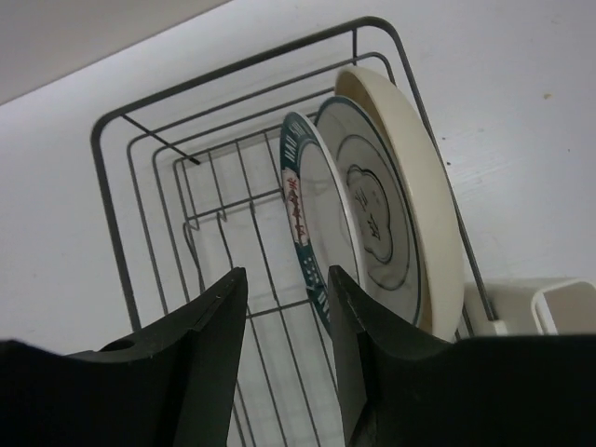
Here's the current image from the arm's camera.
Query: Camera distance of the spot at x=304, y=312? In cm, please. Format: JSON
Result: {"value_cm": 36.6}
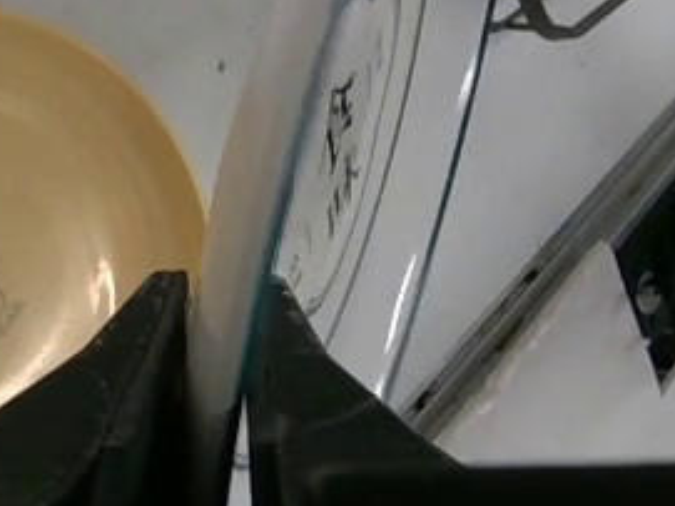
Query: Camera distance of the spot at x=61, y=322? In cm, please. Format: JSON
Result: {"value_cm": 36.1}
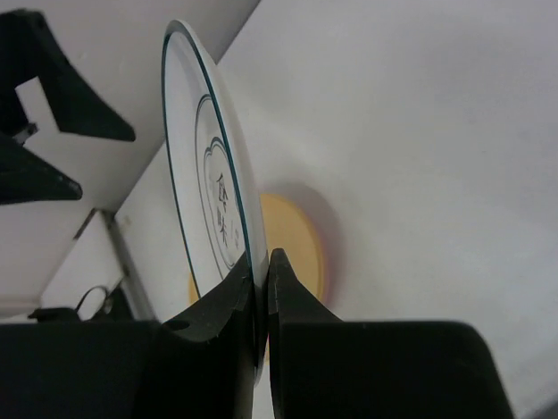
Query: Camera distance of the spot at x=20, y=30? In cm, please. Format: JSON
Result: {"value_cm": 27.5}
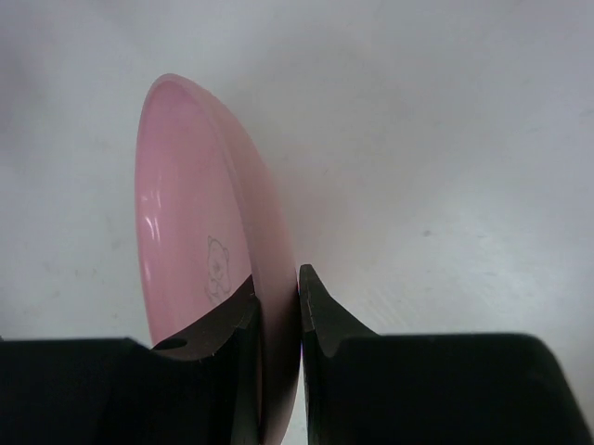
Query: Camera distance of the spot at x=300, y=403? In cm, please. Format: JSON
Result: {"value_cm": 28.3}
